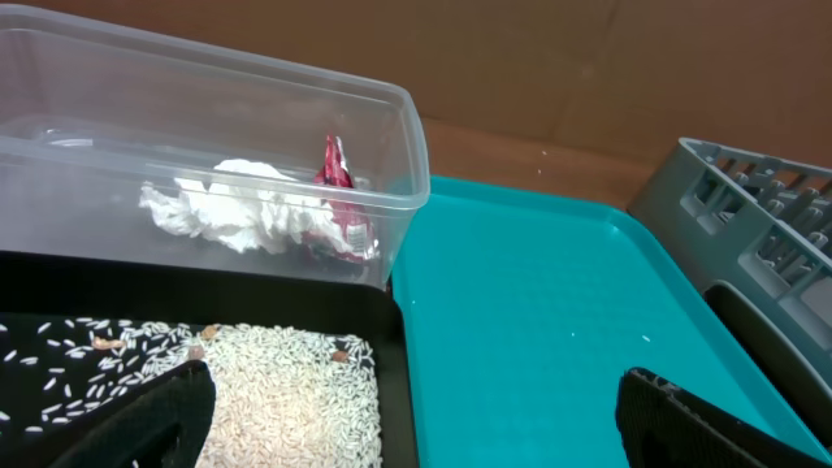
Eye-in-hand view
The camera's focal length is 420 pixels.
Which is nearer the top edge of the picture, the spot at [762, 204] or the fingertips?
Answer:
the spot at [762, 204]
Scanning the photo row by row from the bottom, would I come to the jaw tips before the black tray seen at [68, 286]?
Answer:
yes
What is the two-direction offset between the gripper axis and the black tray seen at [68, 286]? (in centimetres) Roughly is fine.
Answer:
left 20 cm, down 6 cm
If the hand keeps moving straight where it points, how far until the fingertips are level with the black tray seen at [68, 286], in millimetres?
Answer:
127 mm
